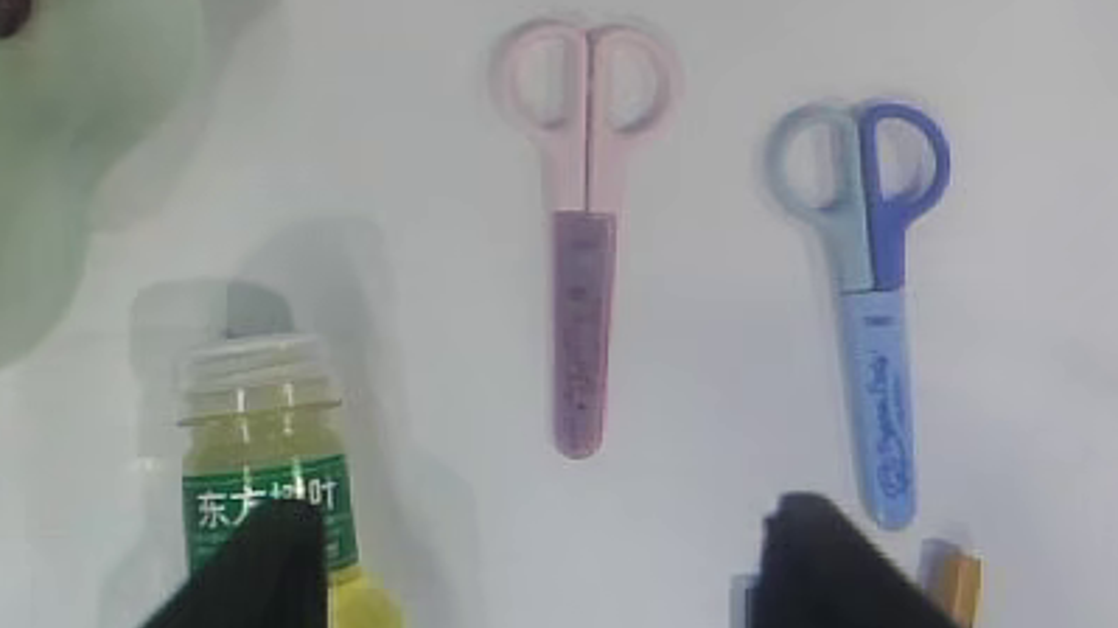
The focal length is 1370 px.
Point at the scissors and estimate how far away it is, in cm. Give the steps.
Location: (584, 147)
Opposite edges: (588, 32), (588, 455)
Size in the image = 455 - 32 = 423 px
True size ≈ 12.0 cm
Distance = focal length * true size / size in the image = 1370 * 12.0 / 423 = 38.9 cm
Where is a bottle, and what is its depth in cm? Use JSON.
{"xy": [267, 444], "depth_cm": 32.6}
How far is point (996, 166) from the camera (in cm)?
41.2
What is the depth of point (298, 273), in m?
0.379
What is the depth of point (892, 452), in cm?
39.5
